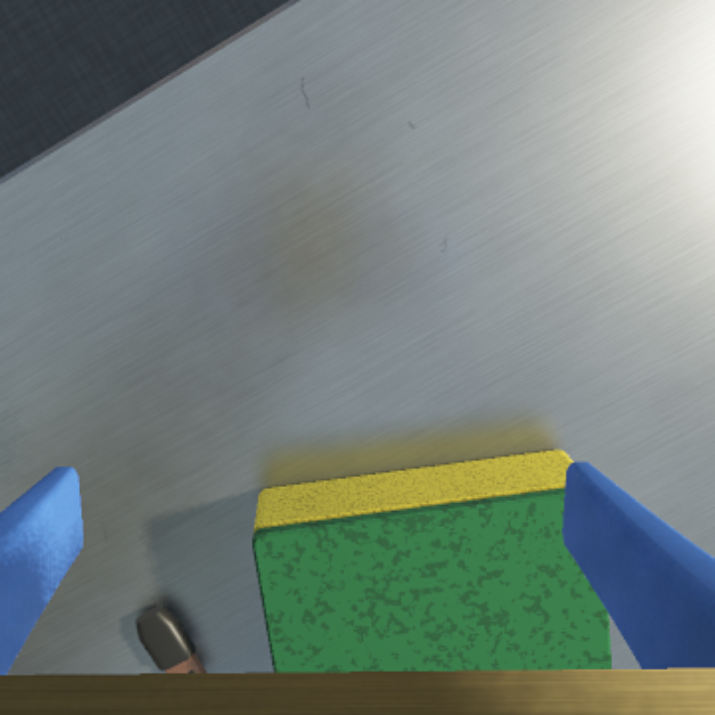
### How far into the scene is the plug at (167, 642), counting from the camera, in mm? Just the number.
313

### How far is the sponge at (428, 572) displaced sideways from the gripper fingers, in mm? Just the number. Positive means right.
+35

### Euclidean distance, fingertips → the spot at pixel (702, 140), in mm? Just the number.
203

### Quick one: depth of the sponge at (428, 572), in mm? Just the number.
274

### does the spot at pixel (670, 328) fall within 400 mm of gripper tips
Yes

